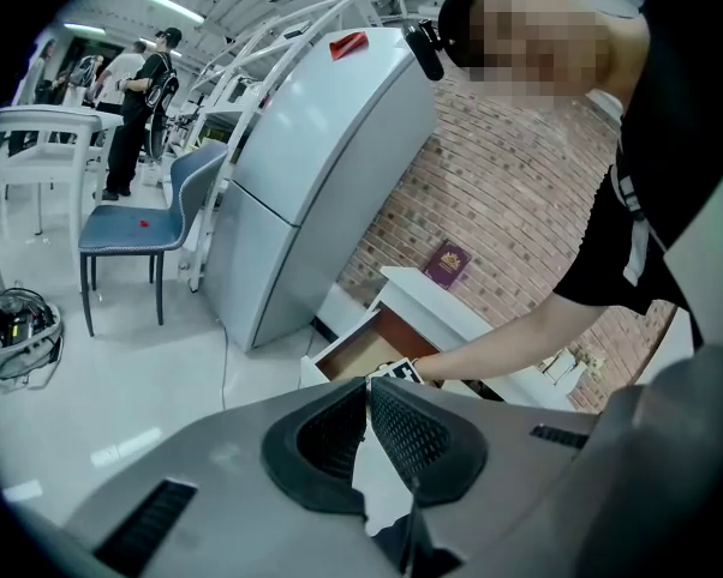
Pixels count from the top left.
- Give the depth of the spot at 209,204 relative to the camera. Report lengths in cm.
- The estimated depth of the spot at 209,204 from the camera is 67.1 centimetres.
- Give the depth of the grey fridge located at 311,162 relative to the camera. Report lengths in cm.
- The z-distance from the camera to the grey fridge located at 311,162 is 47.1 centimetres.
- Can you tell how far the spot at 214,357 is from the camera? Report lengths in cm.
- The spot at 214,357 is at a depth of 67.2 centimetres.
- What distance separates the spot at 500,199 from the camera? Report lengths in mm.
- The z-distance from the camera to the spot at 500,199 is 738 millimetres.
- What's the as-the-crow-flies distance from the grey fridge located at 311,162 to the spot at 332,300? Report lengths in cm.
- The estimated distance from the spot at 332,300 to the grey fridge located at 311,162 is 83.9 centimetres.
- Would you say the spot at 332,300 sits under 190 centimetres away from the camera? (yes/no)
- Yes.
